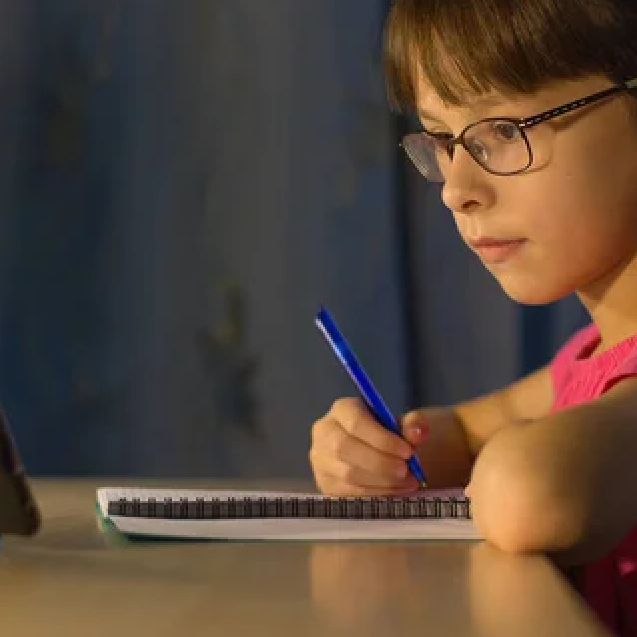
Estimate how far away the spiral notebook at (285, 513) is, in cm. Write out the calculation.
Edges: (98, 513), (471, 516)
Physical size ≈ 22.1 cm
Size in pixels = sqrt((471 - 98)^2 + (516 - 513)^2) = 373 px
Focal length ≈ 2920 px
Depth = focal length * physical size / size in pixels = 2920 * 22.1 / 373 = 173.0 cm
